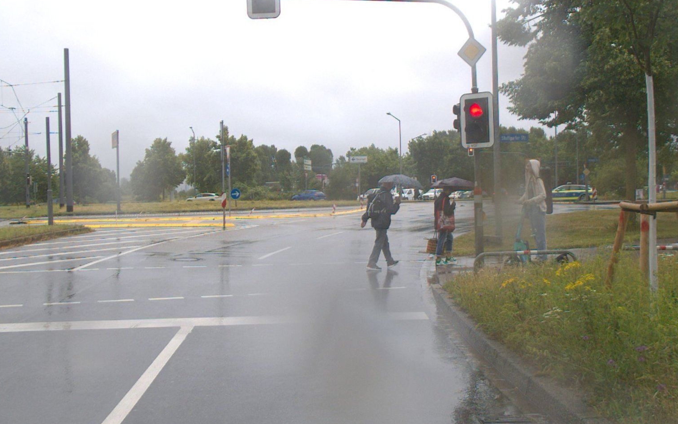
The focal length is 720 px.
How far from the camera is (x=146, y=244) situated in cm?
1932

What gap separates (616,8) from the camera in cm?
632

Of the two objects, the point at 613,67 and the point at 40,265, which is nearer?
the point at 40,265

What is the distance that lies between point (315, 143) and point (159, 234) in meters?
29.1

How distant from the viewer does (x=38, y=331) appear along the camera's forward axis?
7852 mm

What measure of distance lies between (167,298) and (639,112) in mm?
18800

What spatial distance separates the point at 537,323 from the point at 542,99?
1711 centimetres

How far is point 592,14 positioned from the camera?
669 cm

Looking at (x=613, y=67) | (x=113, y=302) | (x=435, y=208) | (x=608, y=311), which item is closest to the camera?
(x=608, y=311)

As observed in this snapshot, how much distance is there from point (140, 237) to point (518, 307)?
16.8 meters

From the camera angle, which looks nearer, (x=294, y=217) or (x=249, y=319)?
(x=249, y=319)

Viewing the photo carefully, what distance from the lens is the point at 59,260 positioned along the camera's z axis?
1480 centimetres

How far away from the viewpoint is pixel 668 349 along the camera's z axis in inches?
190

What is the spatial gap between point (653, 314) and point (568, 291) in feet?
2.22

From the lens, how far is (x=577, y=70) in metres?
20.7

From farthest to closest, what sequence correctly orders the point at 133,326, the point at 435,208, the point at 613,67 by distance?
the point at 613,67
the point at 435,208
the point at 133,326

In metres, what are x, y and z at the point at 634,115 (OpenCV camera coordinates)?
(9.52, -2.97, 23.44)

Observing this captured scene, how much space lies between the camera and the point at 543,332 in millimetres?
6083

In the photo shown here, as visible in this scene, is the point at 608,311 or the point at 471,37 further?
the point at 471,37

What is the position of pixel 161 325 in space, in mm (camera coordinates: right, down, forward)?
(-2000, 1218, 8125)

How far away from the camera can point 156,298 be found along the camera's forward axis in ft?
33.4

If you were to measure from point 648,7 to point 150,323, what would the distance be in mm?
5939

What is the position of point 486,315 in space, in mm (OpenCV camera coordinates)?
(1507, 1011, 7448)
